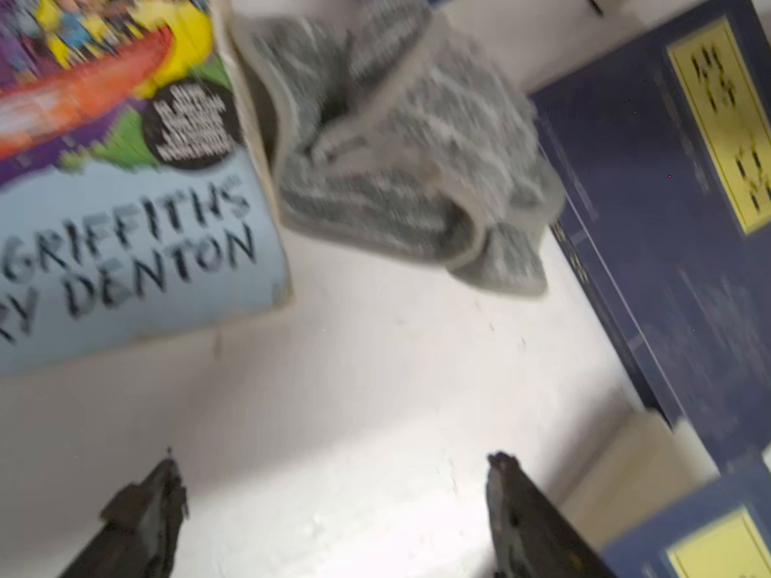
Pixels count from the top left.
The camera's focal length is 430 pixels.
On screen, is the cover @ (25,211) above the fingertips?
Yep.
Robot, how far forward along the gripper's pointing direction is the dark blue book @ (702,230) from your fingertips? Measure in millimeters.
125 millimeters in the pointing direction.
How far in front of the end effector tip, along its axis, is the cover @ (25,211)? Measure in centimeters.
Around 5.3 centimeters forward.
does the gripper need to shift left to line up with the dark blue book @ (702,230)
Nope
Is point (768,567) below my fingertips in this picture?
Yep.
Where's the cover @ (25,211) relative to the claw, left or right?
That's left.
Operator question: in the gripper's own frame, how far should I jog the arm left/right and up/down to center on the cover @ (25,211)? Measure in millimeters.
Go 89 millimeters left and 36 millimeters up.
